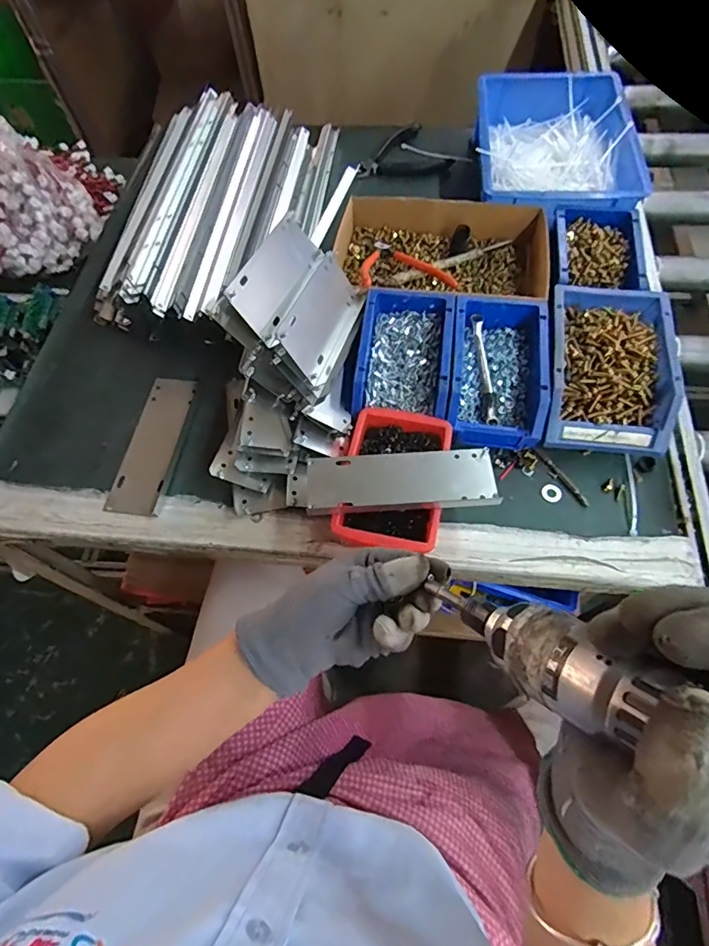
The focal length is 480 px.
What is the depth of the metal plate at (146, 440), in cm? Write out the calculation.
Edges: (183, 379), (127, 514)
True size ≈ 16.9 cm
Size in pixels = √((183 - 127)² + (514 - 379)²) = 146 px
Depth = focal length · true size / size in pixels = 480 · 16.9 / 146 = 55.6 cm
